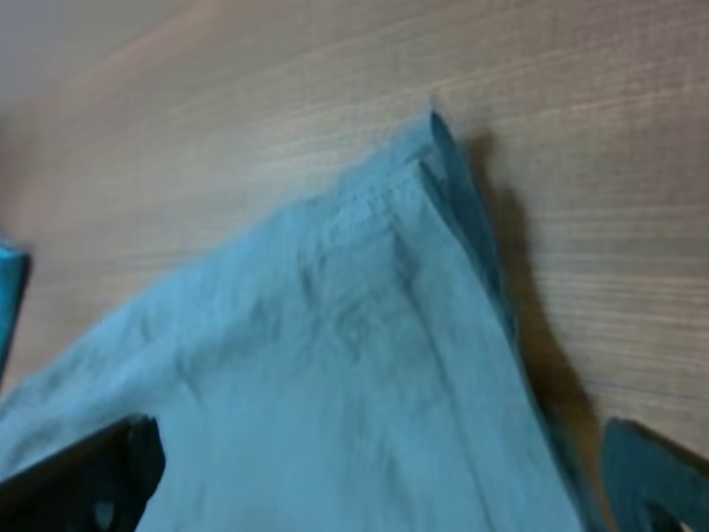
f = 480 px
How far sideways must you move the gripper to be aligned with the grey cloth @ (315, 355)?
Left by 3.3 cm
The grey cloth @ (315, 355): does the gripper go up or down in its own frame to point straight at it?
Down
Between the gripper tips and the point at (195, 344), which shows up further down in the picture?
The gripper tips
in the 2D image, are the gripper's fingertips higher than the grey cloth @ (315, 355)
No
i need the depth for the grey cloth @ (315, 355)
23.4 cm
